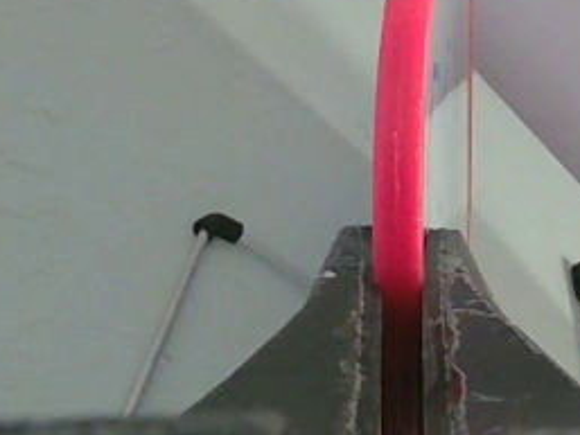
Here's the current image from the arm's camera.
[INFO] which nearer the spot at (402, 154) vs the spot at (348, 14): the spot at (402, 154)
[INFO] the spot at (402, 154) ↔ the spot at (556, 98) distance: 0.774 meters
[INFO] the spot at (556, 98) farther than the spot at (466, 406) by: 0.765 meters
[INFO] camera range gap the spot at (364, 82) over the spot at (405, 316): 0.579 meters
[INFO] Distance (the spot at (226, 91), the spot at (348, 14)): 0.218 meters
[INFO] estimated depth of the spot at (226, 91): 0.566 meters
